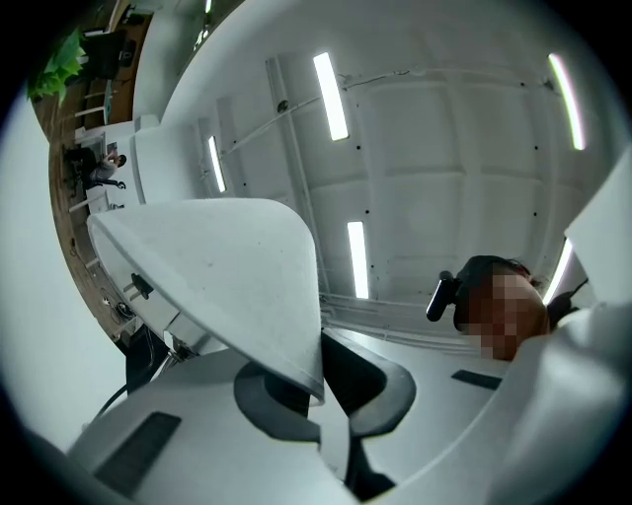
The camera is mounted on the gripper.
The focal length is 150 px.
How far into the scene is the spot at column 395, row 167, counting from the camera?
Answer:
Roughly 1.96 m
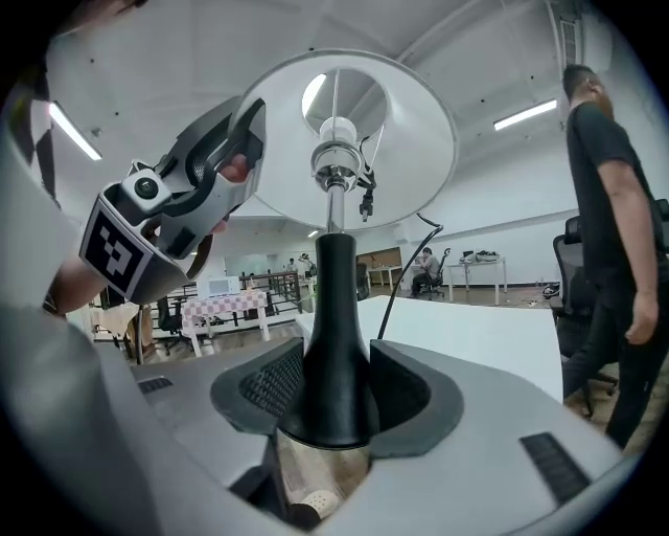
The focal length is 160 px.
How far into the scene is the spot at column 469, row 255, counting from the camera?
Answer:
Roughly 2.44 m
